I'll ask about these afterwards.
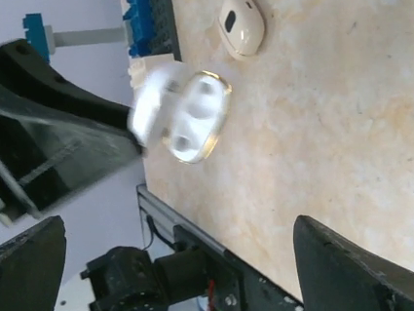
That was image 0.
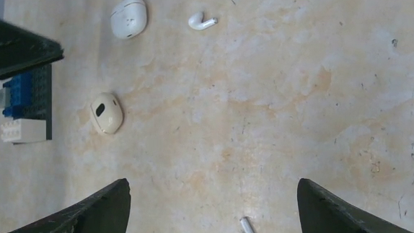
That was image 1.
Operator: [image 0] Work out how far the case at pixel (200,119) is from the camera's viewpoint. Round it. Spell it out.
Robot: twenty-one centimetres
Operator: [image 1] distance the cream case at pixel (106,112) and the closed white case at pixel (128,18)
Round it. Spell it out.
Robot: twelve centimetres
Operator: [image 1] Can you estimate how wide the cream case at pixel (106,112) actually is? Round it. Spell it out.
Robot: four centimetres
